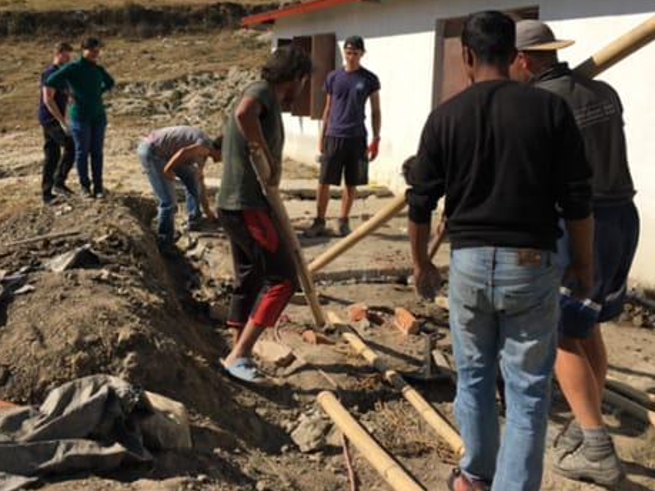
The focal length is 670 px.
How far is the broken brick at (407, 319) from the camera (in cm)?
468.0
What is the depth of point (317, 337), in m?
4.426
